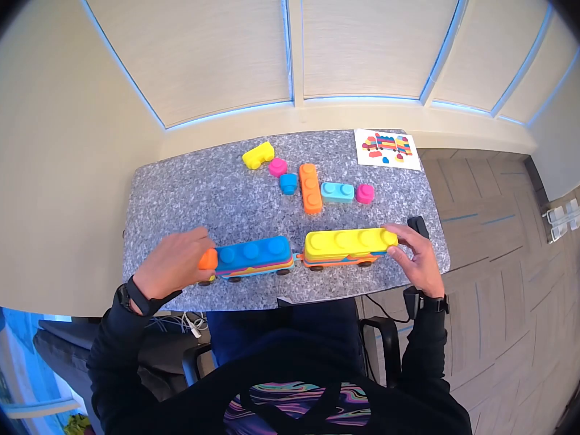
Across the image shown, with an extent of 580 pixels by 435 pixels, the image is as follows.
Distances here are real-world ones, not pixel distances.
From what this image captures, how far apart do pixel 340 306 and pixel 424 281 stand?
373 mm

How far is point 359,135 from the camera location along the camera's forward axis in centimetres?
66.1

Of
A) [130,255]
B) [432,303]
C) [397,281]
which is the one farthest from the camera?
[130,255]

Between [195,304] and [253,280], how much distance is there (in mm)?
176

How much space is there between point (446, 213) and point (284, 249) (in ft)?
4.971

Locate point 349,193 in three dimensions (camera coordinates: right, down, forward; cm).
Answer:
(15.2, -6.3, 55.6)

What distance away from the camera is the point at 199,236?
34.9cm

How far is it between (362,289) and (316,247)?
0.735 feet

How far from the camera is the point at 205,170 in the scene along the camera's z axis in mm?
648

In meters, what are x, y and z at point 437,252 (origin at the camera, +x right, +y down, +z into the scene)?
(0.419, 0.097, 0.529)

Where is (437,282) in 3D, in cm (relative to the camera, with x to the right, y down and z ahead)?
(28.3, 12.2, 34.5)

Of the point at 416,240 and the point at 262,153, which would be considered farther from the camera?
the point at 262,153

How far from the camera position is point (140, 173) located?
66.8 centimetres

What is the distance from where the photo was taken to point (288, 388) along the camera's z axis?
342 millimetres

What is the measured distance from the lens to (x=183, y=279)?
0.303 metres

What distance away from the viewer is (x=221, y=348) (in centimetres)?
54.8

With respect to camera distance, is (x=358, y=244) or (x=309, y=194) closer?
(x=358, y=244)

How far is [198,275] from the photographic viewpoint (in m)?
0.345

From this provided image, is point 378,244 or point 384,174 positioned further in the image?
point 384,174

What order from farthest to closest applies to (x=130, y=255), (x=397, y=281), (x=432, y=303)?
1. (x=130, y=255)
2. (x=397, y=281)
3. (x=432, y=303)

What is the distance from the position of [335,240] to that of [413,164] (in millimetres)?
444

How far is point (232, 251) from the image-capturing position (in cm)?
39.1

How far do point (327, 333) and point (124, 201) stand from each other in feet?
3.158
